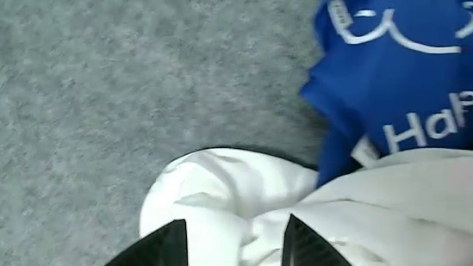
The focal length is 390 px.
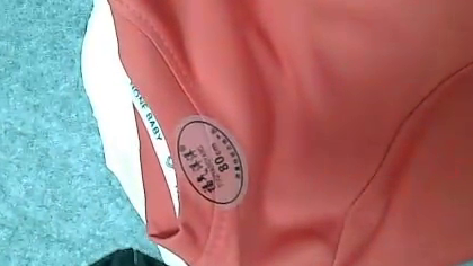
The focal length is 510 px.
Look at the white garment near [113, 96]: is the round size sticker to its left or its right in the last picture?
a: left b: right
b
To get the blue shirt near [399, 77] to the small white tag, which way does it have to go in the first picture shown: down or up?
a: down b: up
a
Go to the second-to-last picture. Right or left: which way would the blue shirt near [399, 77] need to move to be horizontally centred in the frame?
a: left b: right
a
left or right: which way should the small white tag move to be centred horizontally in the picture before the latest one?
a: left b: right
a
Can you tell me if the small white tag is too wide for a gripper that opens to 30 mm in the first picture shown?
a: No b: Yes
a
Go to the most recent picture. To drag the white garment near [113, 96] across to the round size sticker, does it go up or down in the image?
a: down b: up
a
